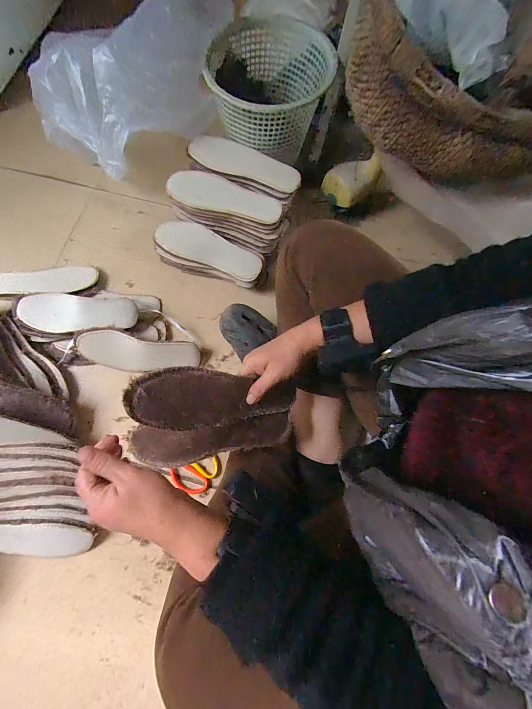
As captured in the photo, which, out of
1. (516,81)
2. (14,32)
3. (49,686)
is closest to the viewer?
(516,81)

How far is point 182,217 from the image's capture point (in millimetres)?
653

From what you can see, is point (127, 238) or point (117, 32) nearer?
point (117, 32)

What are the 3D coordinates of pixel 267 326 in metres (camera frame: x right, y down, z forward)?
(-0.006, -0.057, 0.578)

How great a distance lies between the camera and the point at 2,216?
68.8 centimetres

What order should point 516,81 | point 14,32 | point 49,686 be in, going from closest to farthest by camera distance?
point 516,81 → point 49,686 → point 14,32

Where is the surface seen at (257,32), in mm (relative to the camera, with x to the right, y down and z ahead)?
(-25, -659, 585)

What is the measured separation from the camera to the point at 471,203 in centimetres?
55.8

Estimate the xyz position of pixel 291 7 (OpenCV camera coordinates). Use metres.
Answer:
(0.055, -0.892, 0.744)

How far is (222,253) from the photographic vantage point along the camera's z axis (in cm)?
62.8

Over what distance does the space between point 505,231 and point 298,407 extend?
501mm

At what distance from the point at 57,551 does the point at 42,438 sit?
0.200 metres

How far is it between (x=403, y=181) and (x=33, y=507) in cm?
95.0

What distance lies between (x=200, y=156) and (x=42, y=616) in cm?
91.9

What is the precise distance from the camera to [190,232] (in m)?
0.618

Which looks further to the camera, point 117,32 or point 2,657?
point 2,657

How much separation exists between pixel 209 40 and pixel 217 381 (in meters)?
0.625

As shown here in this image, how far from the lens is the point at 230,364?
25.36 inches

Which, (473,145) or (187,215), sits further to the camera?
(187,215)

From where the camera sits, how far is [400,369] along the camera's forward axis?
25.7cm

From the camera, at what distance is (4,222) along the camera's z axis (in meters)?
0.690

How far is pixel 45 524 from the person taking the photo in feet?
1.599

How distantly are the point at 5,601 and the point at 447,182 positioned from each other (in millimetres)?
1079
